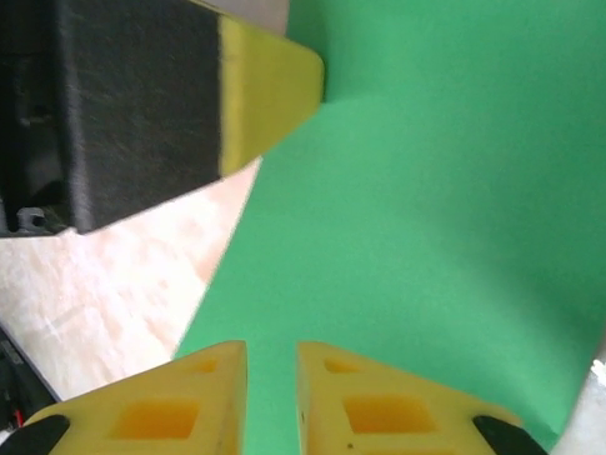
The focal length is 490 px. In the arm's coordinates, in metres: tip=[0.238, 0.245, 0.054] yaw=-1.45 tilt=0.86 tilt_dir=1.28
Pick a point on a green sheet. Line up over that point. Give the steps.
Green sheet: at (440, 228)
Spot straight below the gripper: (402, 299)
Offset right in the picture: about 0.010 m
Offset up in the picture: about 0.021 m
Picture right, in the arm's axes = (cos(yaw), sin(yaw)) = (cos(-1.45), sin(-1.45)) = (0.121, -0.993)
Picture up, in the arm's axes = (-sin(yaw), cos(yaw)) = (0.993, 0.121)
Move = offset right * picture right + offset up * picture up = 0.010 * (0.121, -0.993) + 0.021 * (0.993, 0.121) = (0.022, -0.007) m
Target = tip + move = (0.238, 0.245) + (0.022, -0.007) = (0.260, 0.238) m
Length of the move = sqrt(0.022^2 + (-0.007)^2) = 0.023 m
Lined up before the move (within 0.02 m)? 0.023 >= 0.02, so no
